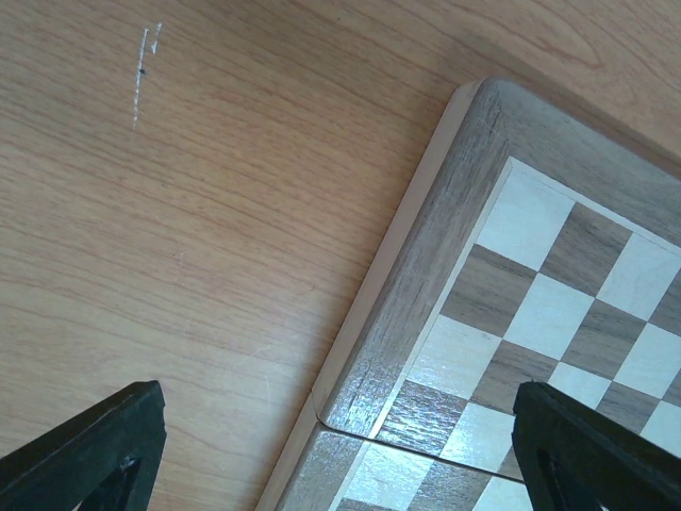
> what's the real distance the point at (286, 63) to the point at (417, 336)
That's roughly 11cm.
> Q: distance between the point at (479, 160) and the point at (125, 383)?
My estimate is 16cm.
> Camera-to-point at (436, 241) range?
It's roughly 15cm from the lens.
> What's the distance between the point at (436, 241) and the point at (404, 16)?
I get 8cm.
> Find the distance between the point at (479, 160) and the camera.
Roughly 15cm from the viewpoint.
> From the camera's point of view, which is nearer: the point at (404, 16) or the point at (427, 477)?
The point at (404, 16) is nearer.
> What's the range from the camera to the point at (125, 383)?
Roughly 17cm from the viewpoint.
